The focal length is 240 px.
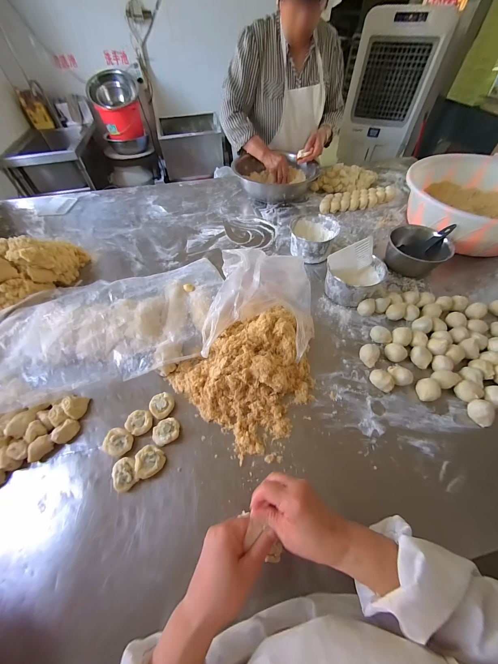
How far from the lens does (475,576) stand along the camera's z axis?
0.875 ft

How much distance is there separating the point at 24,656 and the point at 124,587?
0.147m

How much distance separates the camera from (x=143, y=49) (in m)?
1.751

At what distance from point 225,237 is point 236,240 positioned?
0.043 metres

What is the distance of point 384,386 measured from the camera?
20.54 inches

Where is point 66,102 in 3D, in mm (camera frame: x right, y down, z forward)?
(-1388, -1745, 1842)

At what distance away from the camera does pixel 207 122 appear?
2.080 m

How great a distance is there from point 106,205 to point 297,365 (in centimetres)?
104.7

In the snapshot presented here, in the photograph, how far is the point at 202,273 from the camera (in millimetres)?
736

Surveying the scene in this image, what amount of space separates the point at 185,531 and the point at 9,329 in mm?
622

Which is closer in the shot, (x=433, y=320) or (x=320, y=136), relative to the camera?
(x=433, y=320)

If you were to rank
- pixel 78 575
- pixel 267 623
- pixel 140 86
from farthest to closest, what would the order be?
pixel 140 86 > pixel 78 575 > pixel 267 623

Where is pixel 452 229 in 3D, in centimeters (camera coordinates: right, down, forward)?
(61.0, -30.6, 72.5)

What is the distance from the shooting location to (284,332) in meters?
0.552

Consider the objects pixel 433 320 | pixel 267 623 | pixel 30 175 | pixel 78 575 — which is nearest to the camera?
pixel 267 623

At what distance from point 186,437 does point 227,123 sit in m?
1.207

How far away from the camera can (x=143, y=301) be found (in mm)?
647

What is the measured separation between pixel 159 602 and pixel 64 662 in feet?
0.461

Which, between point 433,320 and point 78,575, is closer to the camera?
point 78,575

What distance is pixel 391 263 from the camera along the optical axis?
2.470 feet

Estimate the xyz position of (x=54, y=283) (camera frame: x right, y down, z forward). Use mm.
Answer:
(-571, -144, 714)

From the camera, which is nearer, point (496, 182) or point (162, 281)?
point (162, 281)

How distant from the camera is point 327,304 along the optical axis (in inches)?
27.28
